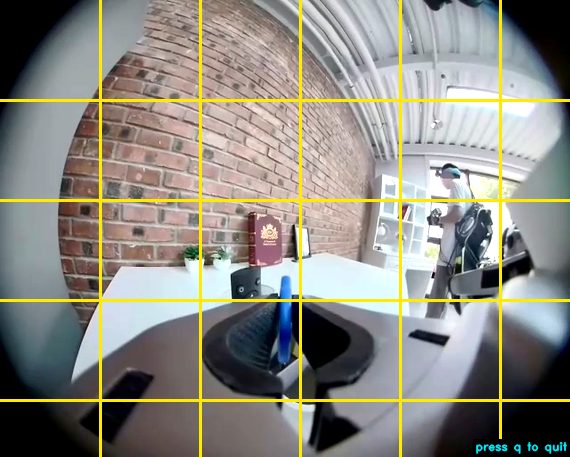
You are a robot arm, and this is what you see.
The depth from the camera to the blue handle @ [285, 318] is 9 cm.
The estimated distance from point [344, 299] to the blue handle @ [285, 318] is 38 cm.
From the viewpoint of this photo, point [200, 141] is 39 cm away.
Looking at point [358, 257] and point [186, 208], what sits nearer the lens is point [186, 208].
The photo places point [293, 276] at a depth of 52 cm.
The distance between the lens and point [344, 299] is 38 cm.
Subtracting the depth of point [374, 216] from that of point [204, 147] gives -161 cm.
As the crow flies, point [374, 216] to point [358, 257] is 77 cm.
